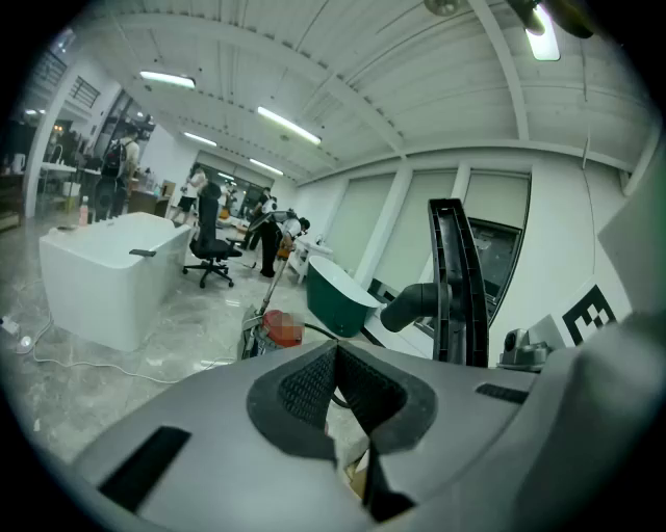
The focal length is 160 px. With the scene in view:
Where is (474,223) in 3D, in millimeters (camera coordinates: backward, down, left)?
(-1402, -433, -1560)

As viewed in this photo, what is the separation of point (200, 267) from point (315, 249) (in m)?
1.882

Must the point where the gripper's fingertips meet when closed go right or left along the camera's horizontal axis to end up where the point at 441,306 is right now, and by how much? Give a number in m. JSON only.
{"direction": "right", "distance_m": 0.098}

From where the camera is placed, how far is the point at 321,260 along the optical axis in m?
2.452

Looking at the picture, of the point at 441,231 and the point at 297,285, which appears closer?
the point at 441,231

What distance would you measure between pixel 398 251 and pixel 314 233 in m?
2.266

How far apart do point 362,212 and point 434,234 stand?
2.892 metres

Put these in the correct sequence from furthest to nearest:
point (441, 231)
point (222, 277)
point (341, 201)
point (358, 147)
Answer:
1. point (341, 201)
2. point (358, 147)
3. point (222, 277)
4. point (441, 231)

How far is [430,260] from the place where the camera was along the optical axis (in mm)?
1550

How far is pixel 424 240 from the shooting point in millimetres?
1827

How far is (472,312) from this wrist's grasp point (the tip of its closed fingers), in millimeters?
124

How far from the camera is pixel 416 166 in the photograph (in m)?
2.015

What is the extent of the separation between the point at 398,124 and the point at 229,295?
313.1 cm

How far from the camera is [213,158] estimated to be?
13.364ft

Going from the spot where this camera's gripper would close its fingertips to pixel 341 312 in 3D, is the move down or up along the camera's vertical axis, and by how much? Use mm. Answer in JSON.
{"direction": "down", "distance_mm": 513}

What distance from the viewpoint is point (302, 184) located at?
5.390 meters

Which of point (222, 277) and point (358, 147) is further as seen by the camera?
point (358, 147)

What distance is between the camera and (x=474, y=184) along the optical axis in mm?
1418

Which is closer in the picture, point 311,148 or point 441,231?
point 441,231

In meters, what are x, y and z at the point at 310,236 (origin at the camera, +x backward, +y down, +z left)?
(-3.918, -0.659, 0.623)

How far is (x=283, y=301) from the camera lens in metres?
2.011

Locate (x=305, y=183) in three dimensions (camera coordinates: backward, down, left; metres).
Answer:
(-5.220, -2.830, 1.065)

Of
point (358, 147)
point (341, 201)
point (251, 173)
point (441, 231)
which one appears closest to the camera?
point (441, 231)

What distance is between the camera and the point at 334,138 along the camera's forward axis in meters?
2.595

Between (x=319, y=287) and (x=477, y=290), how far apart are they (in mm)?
1849

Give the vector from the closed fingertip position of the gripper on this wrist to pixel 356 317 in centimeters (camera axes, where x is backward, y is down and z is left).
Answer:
(-159.0, 56.9, -23.0)

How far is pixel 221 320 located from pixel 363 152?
353.7 centimetres
